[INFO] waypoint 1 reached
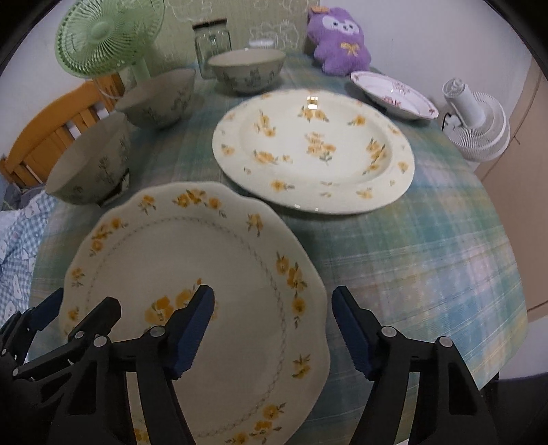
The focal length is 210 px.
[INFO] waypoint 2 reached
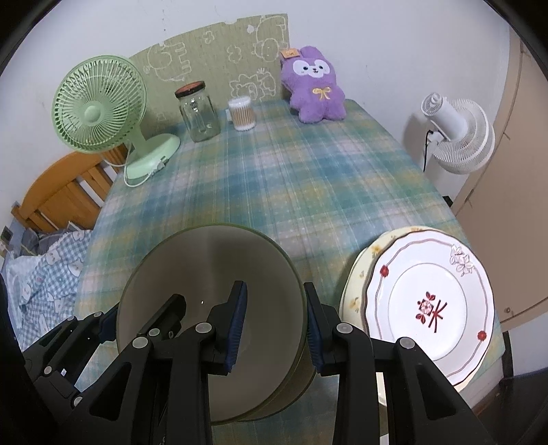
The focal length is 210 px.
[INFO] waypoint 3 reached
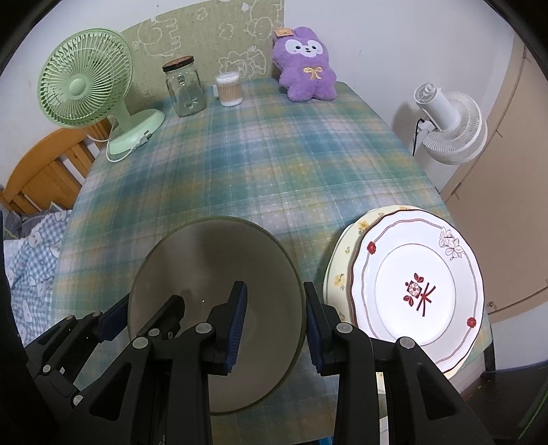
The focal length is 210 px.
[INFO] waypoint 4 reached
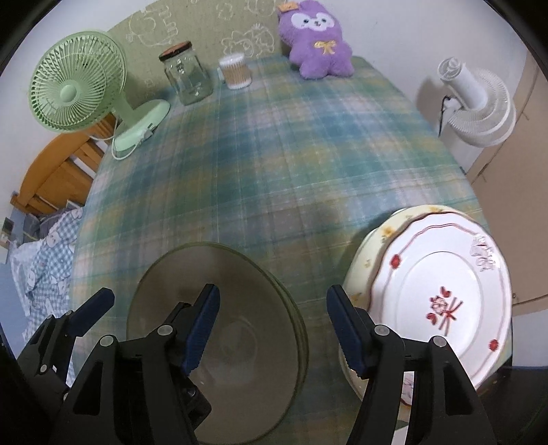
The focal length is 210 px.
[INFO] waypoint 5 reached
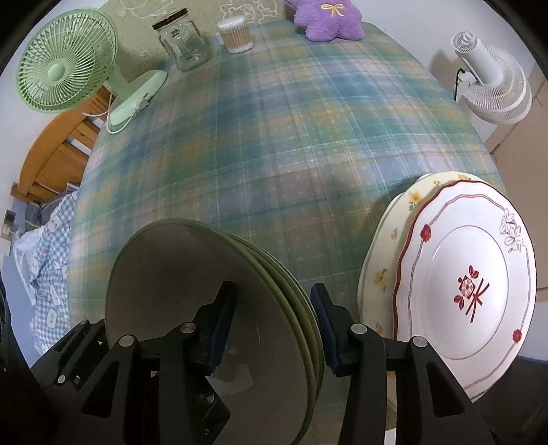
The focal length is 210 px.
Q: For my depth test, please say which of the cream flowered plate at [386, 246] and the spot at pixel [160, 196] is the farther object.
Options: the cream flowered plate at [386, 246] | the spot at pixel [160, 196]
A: the spot at pixel [160, 196]
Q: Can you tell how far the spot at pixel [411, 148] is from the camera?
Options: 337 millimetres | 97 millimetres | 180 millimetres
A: 180 millimetres
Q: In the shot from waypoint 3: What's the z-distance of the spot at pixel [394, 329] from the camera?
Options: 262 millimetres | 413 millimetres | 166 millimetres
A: 166 millimetres
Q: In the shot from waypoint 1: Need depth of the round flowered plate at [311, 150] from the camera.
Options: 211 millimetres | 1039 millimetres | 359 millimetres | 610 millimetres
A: 211 millimetres
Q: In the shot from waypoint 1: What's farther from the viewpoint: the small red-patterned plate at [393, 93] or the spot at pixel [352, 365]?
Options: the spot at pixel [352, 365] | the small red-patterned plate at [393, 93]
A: the small red-patterned plate at [393, 93]
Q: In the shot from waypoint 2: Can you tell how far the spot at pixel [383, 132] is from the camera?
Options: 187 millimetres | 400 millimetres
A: 400 millimetres
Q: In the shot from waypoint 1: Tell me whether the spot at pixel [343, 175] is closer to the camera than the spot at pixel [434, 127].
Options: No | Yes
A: Yes
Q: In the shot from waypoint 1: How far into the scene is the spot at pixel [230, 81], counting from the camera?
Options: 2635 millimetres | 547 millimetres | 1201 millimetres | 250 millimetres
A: 250 millimetres
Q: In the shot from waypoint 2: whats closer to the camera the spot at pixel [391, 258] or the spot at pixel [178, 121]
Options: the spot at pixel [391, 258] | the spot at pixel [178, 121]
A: the spot at pixel [391, 258]
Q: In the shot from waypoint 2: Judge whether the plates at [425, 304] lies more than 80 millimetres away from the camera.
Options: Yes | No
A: Yes
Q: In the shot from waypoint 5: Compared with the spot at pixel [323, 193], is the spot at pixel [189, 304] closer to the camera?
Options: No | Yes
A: Yes
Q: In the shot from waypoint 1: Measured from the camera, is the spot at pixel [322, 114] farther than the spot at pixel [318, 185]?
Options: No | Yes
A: Yes
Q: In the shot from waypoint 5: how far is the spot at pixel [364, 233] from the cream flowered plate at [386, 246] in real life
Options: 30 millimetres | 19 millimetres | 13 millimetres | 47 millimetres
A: 47 millimetres
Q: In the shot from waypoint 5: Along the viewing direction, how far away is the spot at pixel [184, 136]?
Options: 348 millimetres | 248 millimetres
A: 248 millimetres
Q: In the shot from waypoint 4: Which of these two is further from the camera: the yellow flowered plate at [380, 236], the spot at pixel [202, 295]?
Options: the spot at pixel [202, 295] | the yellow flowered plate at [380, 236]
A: the yellow flowered plate at [380, 236]
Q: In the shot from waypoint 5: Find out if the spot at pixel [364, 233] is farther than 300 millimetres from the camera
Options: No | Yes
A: No
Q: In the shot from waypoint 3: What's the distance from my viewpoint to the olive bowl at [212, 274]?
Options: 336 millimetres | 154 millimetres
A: 154 millimetres
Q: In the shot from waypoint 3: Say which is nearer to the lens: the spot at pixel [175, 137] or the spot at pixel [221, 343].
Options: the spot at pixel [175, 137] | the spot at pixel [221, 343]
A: the spot at pixel [221, 343]
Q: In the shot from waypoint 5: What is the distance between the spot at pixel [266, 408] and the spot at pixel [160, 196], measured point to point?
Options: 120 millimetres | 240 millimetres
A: 240 millimetres
